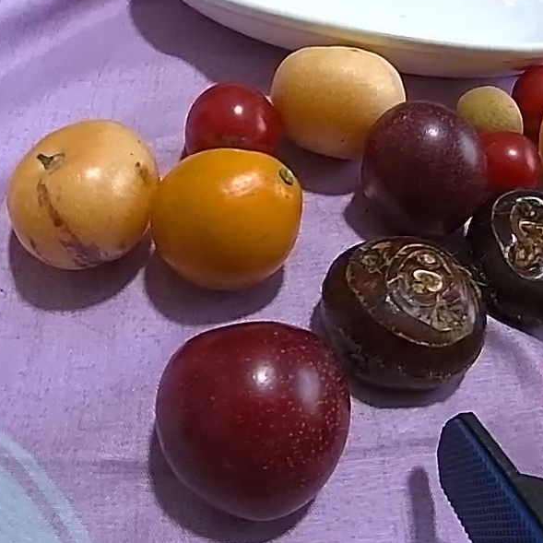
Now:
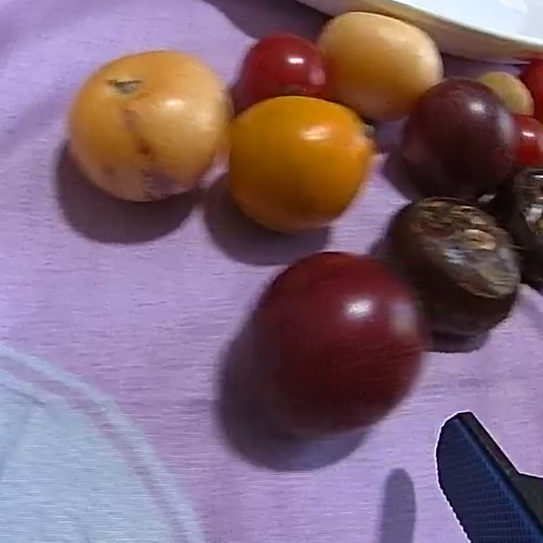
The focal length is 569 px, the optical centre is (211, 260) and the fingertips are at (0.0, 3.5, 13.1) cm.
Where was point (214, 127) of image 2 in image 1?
[128, 193]
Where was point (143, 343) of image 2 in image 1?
[72, 405]
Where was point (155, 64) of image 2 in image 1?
[78, 135]
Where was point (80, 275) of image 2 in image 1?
[24, 341]
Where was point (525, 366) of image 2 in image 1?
[500, 418]
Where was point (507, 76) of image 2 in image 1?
[493, 90]
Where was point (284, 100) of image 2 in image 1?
[208, 154]
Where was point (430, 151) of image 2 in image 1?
[381, 187]
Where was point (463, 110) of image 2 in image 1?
[411, 138]
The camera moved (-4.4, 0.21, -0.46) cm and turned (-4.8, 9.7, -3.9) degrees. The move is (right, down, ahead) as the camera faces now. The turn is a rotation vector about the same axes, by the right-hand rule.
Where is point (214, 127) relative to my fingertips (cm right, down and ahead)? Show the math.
In image 1: (128, 193)
Lens distortion: small
Without the rotation = (128, 193) rotated by (4.8, -9.7, 3.9) degrees = (31, 131)
Shift in x = 31 - 214 = -183 px
Pixels from centre = 31 - 211 = -180 px
Depth = (focal length · move right - pixels from centre · move ahead) / shift = (569 · (-4.4) - (-180) · (-0.46)) / (-183) = (-2503.6 - 82.8) / (-183) = -2586.4 / (-183) = 14.1 cm
Right of the camera = (x - centre x) · depth / focal length = (214 - 211) · 14.1 / 569 = 0.1 cm
Down from the camera = (y - centre y) · depth / focal length = (127 - 260) · 14.1 / 569 = -3.3 cm
Offset = (right, down, depth) - fingertips = (0.1, -3.3, 14.1) - (0.0, 3.5, 13.1) = (0.1, -6.8, 1.0) cm
Would the fingertips close on that exact spot? no
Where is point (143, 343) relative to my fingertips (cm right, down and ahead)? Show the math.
In image 1: (72, 405)
Lens distortion: small
Without the rotation = (72, 405) rotated by (4.8, -9.7, 3.9) degrees = (-41, 349)
Shift in x = -41 - 143 = -184 px
Pixels from centre = -41 - 211 = -252 px
Depth = (focal length · move right - pixels from centre · move ahead) / shift = (569 · (-4.4) - (-252) · (-0.46)) / (-184) = (-2503.6 - 115.92) / (-184) = -2619.52 / (-184) = 14.2 cm
Right of the camera = (x - centre x) · depth / focal length = (143 - 211) · 14.2 / 569 = -1.7 cm
Down from the camera = (y - centre y) · depth / focal length = (343 - 260) · 14.2 / 569 = 2.1 cm
Offset = (right, down, depth) - fingertips = (-1.7, 2.1, 14.2) - (0.0, 3.5, 13.1) = (-1.7, -1.4, 1.1) cm
Would the fingertips close on that exact spot? maybe
